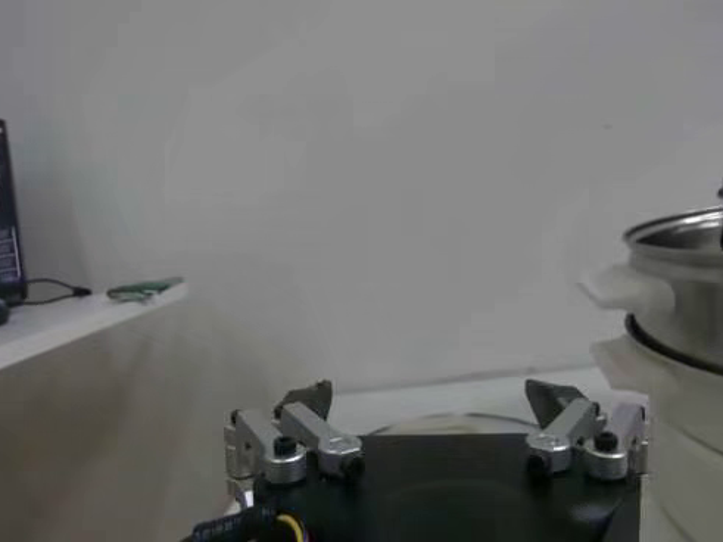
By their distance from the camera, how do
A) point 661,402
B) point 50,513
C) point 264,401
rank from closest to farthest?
point 661,402 < point 264,401 < point 50,513

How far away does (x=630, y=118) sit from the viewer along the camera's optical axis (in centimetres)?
59.7

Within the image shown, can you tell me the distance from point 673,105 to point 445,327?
16.53 inches

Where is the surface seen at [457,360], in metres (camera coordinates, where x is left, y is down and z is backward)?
(-0.142, 0.131, -0.703)

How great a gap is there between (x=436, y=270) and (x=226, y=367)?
0.367 metres

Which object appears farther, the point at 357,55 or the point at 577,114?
the point at 357,55

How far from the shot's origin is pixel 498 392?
63.5 centimetres

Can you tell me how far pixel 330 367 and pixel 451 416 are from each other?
8.67 inches

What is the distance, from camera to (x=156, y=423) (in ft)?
2.707

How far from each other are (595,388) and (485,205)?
0.281 metres

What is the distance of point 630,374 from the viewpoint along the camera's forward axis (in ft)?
1.053

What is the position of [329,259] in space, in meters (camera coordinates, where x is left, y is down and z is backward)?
(0.046, -0.016, -0.716)

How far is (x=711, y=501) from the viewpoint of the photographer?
0.290 metres

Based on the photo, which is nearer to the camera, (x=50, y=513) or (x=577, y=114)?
(x=577, y=114)

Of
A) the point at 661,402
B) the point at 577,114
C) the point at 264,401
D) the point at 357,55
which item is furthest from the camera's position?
the point at 264,401

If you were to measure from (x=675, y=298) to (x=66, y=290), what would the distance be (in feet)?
2.696

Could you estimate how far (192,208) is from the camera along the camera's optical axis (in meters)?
0.745

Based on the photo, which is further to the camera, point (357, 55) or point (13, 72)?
point (13, 72)

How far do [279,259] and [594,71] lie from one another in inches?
19.76

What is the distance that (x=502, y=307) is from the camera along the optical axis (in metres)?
0.676

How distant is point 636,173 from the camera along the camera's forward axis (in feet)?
1.989

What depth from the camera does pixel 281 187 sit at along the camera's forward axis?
0.711 metres

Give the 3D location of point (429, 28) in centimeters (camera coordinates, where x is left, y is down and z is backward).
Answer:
(-9.0, -31.9, -63.2)
